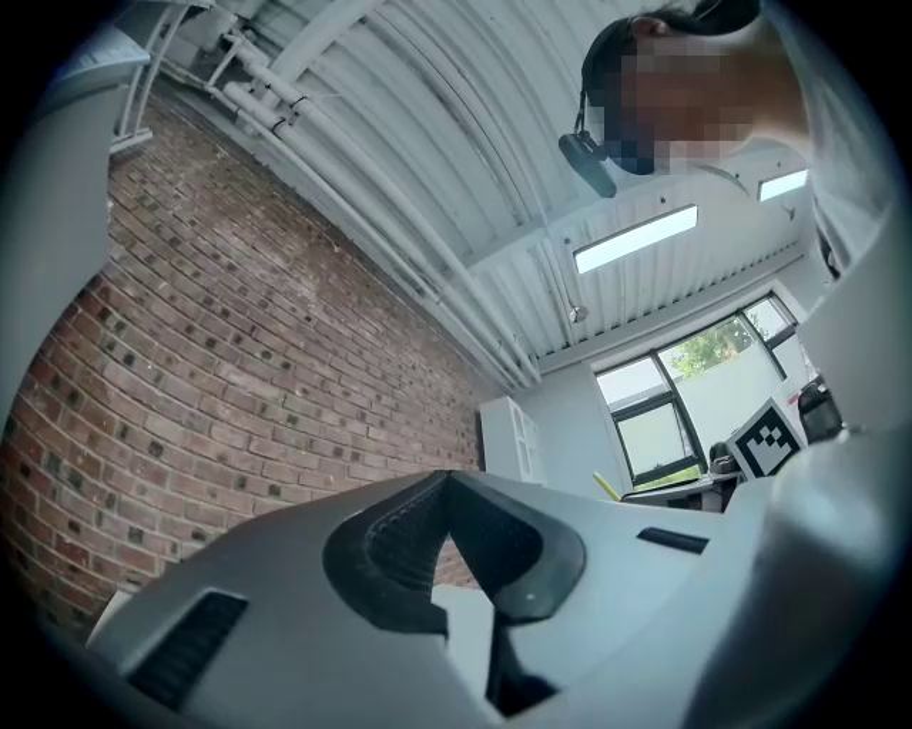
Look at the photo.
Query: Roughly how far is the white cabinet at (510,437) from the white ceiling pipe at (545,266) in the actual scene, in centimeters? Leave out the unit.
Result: 153.9
